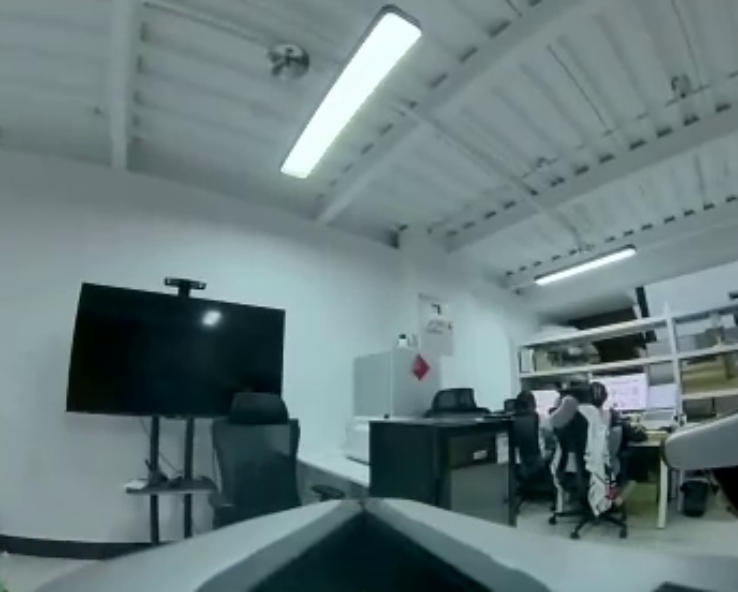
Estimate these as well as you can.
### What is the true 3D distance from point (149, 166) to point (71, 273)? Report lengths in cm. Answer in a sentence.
In the real scene, point (149, 166) and point (71, 273) are separated by 165 cm, point to point.

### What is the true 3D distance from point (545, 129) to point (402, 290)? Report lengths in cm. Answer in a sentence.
In the real scene, point (545, 129) and point (402, 290) are separated by 304 cm, point to point.

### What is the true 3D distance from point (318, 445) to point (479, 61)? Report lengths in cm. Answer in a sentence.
In the real scene, point (318, 445) and point (479, 61) are separated by 430 cm, point to point.

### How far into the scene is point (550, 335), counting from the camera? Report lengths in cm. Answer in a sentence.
Point (550, 335) appears at a camera distance of 622 cm.

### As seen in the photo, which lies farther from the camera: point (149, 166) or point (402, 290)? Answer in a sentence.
Between point (402, 290) and point (149, 166), the one that lies farther from the camera is point (402, 290).

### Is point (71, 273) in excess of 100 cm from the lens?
Yes

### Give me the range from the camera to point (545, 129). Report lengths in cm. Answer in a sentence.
Point (545, 129) lies at roughly 340 cm from the camera.

